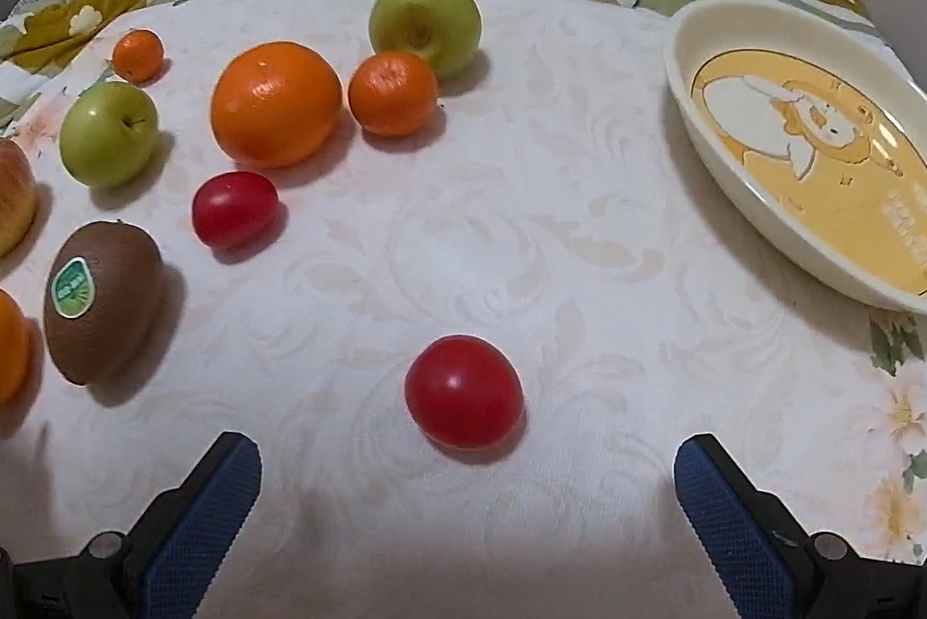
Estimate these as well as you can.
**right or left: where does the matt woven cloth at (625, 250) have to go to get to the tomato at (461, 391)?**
Left

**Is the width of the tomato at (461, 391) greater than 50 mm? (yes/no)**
No

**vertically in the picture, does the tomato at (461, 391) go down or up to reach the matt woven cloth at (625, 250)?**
Up

